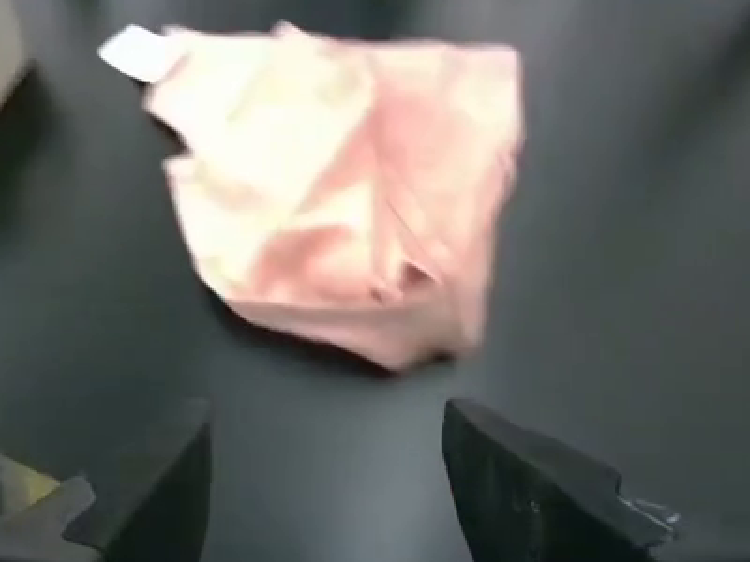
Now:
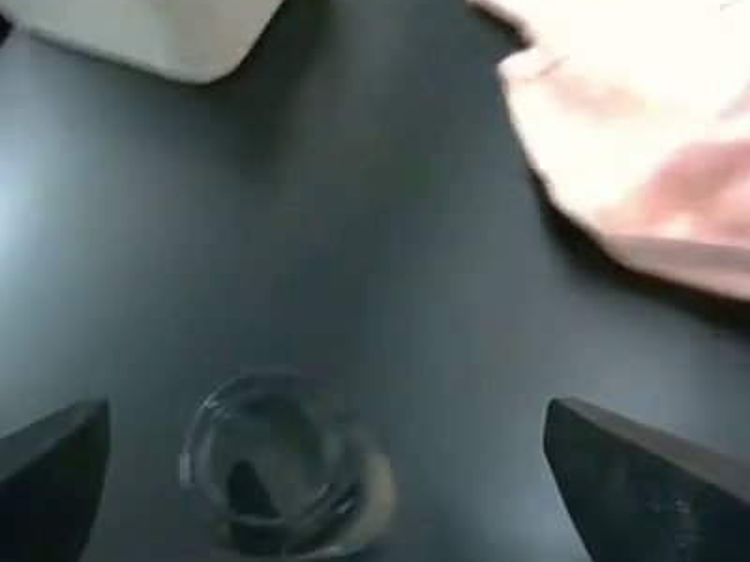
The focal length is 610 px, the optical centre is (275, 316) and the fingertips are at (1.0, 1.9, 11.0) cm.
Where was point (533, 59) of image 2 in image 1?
[189, 163]
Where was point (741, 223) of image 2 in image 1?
[316, 289]
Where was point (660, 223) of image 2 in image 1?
[267, 290]
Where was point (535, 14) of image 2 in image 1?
[189, 127]
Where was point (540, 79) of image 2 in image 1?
[195, 180]
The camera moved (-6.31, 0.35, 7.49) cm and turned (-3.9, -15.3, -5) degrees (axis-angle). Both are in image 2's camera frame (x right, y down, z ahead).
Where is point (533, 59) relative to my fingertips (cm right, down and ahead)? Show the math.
Same point in image 1: (189, 163)
Lens distortion: small
With the camera's turn undone = (189, 163) rotated by (3.9, 15.3, 5) degrees = (369, 118)
Parallax in x = 369 - 533 = -164 px
Pixels from centre = 369 - 275 = 94 px
Depth = (focal length * move right - pixels from centre * move ahead) / parallax = (610 * (-6.31) - 94 * 7.49) / (-164) = (-3849.1 - 704.06) / (-164) = -4553.16 / (-164) = 27.8 cm
Right of the camera: about 11.9 cm
Down from the camera: about -11.8 cm
Offset = (right, down, depth) - fingertips = (11.9, -11.8, 27.8) - (1.0, 1.9, 11.0) = (10.9, -13.7, 16.8) cm
Between the fingers? no
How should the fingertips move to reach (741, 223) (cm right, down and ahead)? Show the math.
Same point in image 1: (316, 289)
Lens distortion: small
With the camera's turn undone = (316, 289) rotated by (3.9, 15.3, 5) degrees = (492, 256)
Parallax in x = 492 - 741 = -249 px
Pixels from centre = 492 - 275 = 217 px
Depth = (focal length * move right - pixels from centre * move ahead) / parallax = (610 * (-6.31) - 217 * 7.49) / (-249) = (-3849.1 - 1625.33) / (-249) = -5474.43 / (-249) = 22.0 cm
Right of the camera: about 17.1 cm
Down from the camera: about -3.4 cm
Offset = (right, down, depth) - fingertips = (17.1, -3.4, 22.0) - (1.0, 1.9, 11.0) = (16.1, -5.3, 11.0) cm
Between the fingers? no
